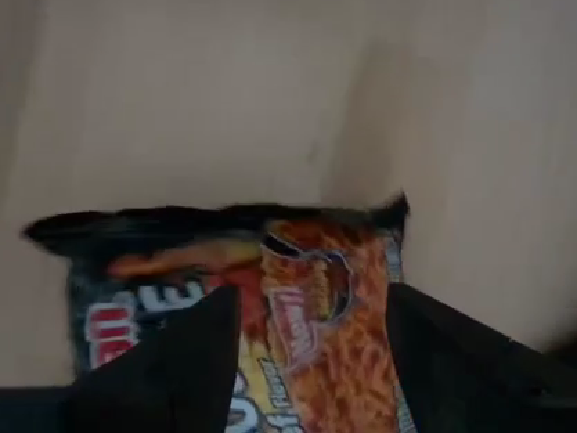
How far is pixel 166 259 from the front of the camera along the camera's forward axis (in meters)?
0.137

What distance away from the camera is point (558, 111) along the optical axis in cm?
17.9

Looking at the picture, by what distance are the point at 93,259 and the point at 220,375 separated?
7.5 cm

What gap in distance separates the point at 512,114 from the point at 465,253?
0.187 ft

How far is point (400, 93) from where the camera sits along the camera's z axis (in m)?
0.167

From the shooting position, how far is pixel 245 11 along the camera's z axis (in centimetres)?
15.5

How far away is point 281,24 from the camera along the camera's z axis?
0.157m

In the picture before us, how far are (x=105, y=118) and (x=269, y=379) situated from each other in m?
0.100

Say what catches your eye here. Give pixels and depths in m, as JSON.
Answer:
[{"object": "black packet", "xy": [312, 273], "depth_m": 0.140}]

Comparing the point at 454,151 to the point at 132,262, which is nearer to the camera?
the point at 132,262

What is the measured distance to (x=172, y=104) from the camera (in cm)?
15.2

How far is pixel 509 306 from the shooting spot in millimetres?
180

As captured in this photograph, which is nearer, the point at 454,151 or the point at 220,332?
the point at 220,332

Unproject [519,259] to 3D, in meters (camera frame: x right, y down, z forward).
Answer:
(0.093, 0.017, 0.180)

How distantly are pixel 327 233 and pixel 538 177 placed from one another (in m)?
0.097

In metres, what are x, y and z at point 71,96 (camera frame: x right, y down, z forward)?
(-0.071, -0.039, 0.146)

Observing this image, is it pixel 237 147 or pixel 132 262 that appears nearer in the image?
pixel 132 262

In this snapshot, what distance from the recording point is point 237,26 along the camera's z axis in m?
0.155
